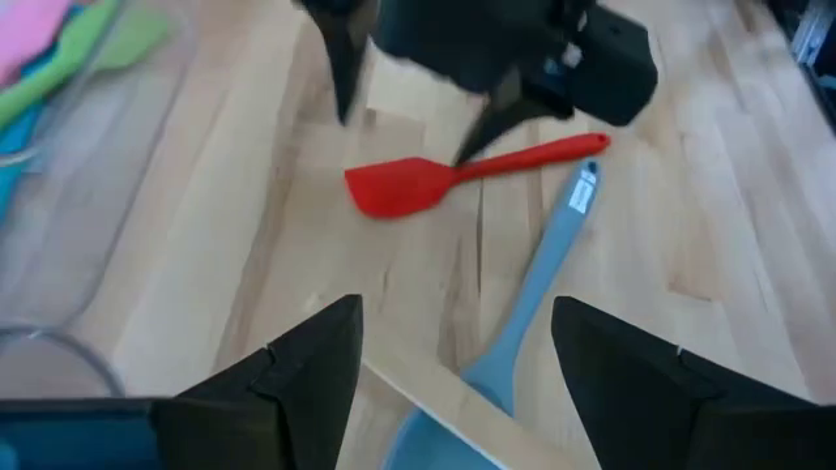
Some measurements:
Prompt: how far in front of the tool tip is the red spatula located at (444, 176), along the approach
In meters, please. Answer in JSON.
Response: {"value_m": 0.178}

